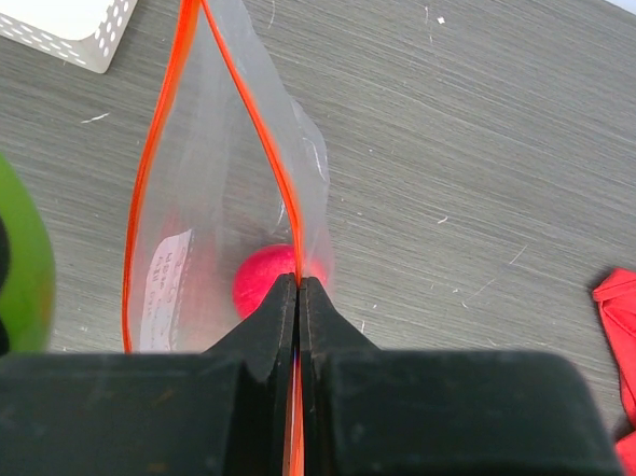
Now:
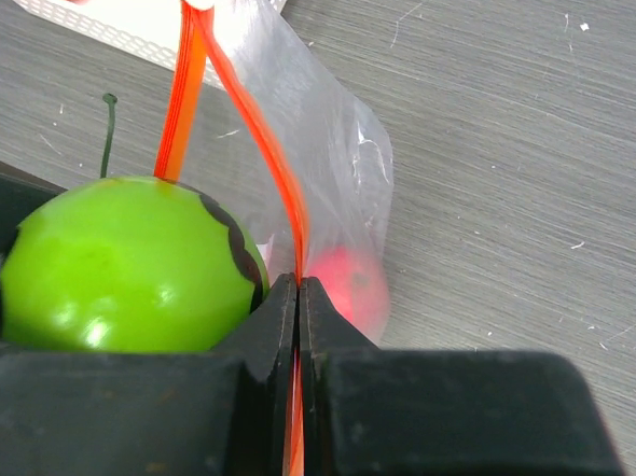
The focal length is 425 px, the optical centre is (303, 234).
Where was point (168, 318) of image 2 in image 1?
hidden
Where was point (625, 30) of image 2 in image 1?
[472, 26]
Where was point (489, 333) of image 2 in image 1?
[375, 306]
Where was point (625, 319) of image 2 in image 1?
[480, 280]
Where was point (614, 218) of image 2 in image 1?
[470, 194]
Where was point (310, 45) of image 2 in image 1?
hidden
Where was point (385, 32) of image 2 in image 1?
[261, 12]
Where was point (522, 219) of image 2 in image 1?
[397, 198]
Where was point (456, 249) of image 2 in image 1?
[341, 230]
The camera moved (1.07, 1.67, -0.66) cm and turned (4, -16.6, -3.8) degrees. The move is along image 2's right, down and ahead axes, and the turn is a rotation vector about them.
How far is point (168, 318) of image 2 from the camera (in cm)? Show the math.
In image 1: hidden, so can't triangulate
Depth by eye ~ 10.4 cm
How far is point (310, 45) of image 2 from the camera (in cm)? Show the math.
In image 1: hidden, so can't triangulate
Depth by eye ~ 42.5 cm
